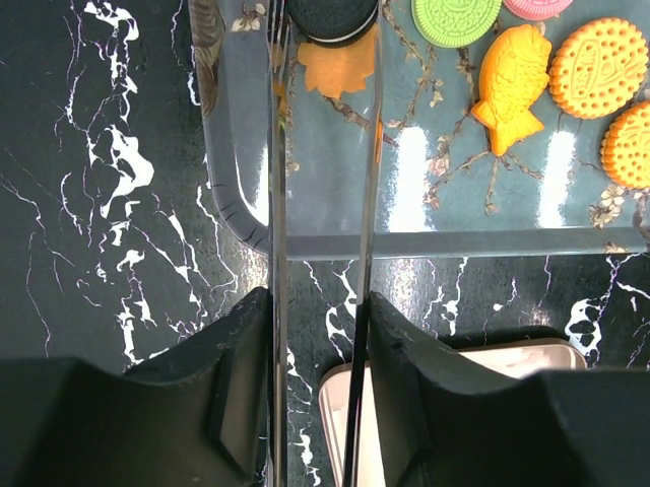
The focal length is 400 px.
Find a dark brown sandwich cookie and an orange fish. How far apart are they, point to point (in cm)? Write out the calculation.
Dark brown sandwich cookie: pixel (333, 18), depth: about 19.0 cm
Orange fish: pixel (511, 86), depth: about 20.2 cm
Difference in the image plane: about 9.6 cm
Depth difference = 20.2 - 19.0 = 1.2 cm
Distance = sqrt(difference in the image plane^2 + depth difference^2) = sqrt(9.6^2 + 1.2^2) = 9.7 cm
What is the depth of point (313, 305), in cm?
26.9
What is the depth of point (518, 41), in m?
0.195
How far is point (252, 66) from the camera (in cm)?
21.9
